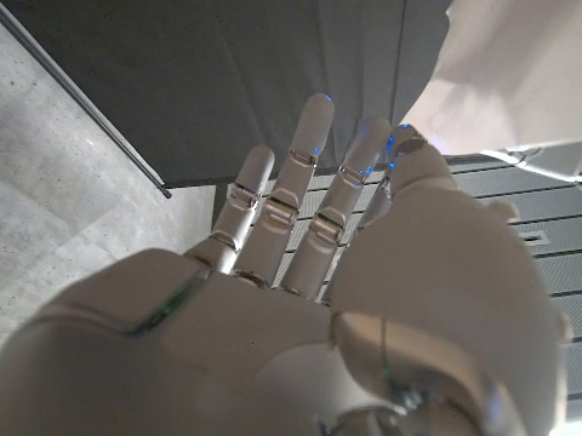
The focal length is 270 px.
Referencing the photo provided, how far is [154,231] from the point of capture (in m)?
1.111

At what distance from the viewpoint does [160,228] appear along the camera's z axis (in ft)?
3.807

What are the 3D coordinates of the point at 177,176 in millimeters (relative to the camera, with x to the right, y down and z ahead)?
(-368, -126, 938)

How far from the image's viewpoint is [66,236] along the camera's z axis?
2.441ft

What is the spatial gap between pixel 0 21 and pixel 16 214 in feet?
1.143

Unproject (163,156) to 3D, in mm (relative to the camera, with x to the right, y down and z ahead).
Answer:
(-382, -170, 869)

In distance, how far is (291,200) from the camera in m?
0.130

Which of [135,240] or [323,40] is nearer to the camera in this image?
[323,40]

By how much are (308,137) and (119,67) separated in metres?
0.699

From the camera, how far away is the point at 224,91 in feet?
2.245

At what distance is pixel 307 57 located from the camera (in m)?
0.602

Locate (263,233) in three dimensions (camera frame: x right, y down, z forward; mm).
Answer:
(-11, 6, 121)

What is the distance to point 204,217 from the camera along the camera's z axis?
62.60 inches

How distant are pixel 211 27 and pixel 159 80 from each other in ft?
0.615

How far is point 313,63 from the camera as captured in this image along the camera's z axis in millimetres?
612

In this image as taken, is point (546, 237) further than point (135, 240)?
Yes

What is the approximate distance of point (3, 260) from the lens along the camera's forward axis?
0.604m

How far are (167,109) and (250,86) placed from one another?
0.229m

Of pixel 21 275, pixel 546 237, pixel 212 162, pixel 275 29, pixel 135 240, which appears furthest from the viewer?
pixel 546 237

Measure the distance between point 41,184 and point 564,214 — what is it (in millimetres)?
2184

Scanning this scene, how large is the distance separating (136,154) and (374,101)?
0.705 meters

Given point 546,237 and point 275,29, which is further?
point 546,237

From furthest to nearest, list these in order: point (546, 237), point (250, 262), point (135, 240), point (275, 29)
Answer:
point (546, 237)
point (135, 240)
point (275, 29)
point (250, 262)
